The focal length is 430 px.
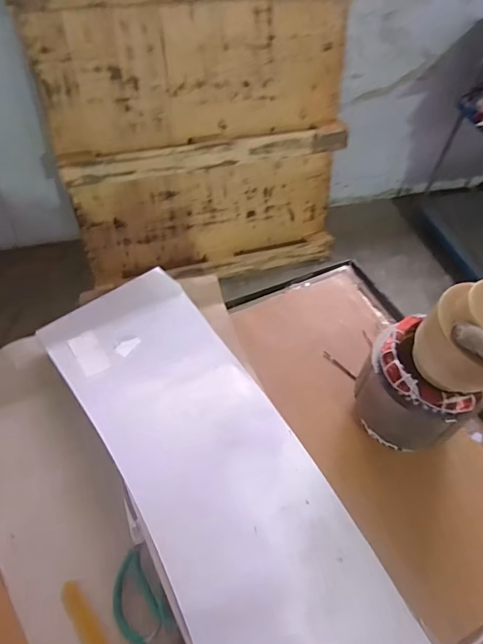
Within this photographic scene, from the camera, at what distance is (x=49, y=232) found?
2.044 metres

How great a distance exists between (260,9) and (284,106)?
0.332 m

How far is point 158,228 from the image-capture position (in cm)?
182.4

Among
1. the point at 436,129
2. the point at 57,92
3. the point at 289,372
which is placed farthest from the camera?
the point at 436,129

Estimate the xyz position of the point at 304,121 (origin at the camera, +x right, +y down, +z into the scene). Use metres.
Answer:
(0.259, -0.821, 1.724)

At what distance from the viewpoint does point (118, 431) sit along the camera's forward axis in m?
0.603

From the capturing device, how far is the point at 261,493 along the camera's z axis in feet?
1.934

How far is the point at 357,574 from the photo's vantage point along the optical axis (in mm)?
550

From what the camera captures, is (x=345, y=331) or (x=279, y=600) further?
(x=345, y=331)

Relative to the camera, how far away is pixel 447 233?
196.1 centimetres

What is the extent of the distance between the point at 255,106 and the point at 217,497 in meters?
1.486

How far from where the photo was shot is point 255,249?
201.1cm

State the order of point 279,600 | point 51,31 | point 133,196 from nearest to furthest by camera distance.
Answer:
1. point 279,600
2. point 51,31
3. point 133,196

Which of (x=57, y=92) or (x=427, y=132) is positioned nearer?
(x=57, y=92)

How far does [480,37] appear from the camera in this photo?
67.01 inches

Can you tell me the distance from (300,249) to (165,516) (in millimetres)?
1621

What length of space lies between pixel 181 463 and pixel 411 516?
1.081 feet

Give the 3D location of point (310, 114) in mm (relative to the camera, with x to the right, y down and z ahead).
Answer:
(281, -849, 1718)

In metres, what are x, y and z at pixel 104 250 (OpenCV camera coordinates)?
(-0.585, -0.306, 1.813)

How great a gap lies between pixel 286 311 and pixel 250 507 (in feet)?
1.159

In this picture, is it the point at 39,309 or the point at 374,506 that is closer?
the point at 374,506

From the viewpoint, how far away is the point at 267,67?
5.010ft

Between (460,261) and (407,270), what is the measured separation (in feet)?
0.769
